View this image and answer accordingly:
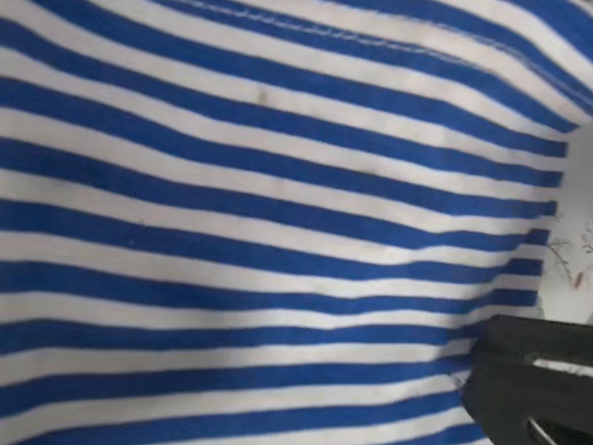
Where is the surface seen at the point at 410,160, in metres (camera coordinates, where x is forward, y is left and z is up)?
(0.133, -0.026, 0.014)

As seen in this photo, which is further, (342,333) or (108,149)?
(342,333)

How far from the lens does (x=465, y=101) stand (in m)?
0.136

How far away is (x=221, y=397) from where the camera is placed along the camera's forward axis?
11.7cm

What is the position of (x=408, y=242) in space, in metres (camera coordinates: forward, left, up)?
(0.139, -0.027, -0.005)

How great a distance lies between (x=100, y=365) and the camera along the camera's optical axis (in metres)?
0.099

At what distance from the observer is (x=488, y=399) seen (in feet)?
0.466

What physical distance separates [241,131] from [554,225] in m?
0.175

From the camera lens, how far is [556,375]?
0.135 meters

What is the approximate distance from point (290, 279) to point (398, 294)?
3.5 cm

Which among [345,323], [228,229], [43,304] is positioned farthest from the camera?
[345,323]

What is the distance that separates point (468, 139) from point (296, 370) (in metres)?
0.071

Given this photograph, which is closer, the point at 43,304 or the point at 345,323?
the point at 43,304

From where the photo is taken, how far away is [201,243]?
10.8 centimetres

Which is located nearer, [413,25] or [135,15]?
[135,15]

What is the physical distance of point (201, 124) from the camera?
0.343 feet

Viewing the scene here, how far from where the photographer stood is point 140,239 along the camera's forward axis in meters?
0.100

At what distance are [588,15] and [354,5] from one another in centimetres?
5.7

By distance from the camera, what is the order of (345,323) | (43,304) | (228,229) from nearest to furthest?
(43,304) → (228,229) → (345,323)

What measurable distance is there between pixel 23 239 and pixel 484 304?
0.440 feet

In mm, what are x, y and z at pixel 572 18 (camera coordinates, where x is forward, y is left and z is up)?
(128, -61, 44)

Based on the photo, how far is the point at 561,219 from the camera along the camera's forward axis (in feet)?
0.788

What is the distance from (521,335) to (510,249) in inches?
0.99
